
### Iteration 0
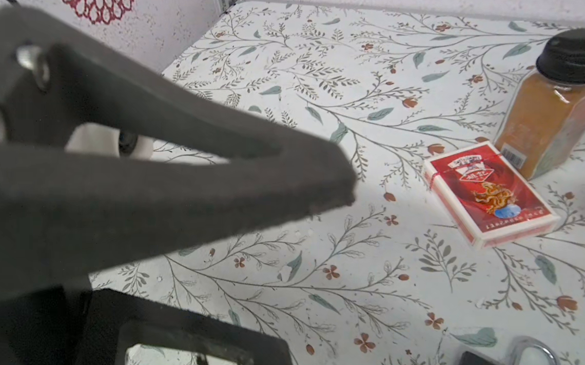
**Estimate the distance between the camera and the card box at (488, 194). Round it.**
The camera is 34 cm from the card box at (488, 194).

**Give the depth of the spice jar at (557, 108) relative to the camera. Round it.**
Around 31 cm.

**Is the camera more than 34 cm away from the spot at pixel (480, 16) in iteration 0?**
Yes

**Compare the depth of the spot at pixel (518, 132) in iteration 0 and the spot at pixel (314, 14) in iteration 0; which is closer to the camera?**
Pretty sure it's the spot at pixel (518, 132) in iteration 0.


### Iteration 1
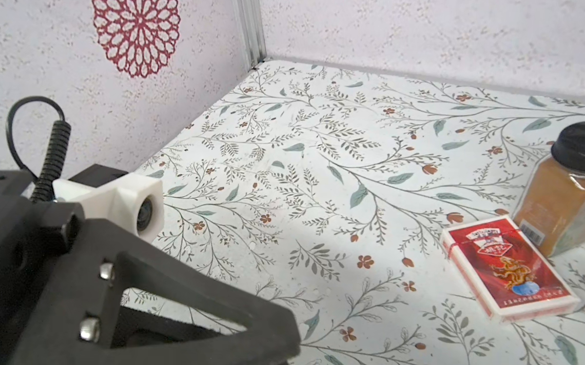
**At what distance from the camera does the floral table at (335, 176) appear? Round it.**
Around 48 cm.

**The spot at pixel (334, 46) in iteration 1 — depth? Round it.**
It's about 71 cm away.

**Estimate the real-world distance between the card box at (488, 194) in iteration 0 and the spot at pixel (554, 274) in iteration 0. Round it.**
They're about 7 cm apart.

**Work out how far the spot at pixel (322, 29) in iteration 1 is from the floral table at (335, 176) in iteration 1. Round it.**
They're about 35 cm apart.

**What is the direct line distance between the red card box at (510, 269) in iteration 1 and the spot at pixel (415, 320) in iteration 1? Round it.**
Roughly 9 cm in a straight line.

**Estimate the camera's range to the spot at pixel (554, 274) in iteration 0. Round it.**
Around 31 cm.

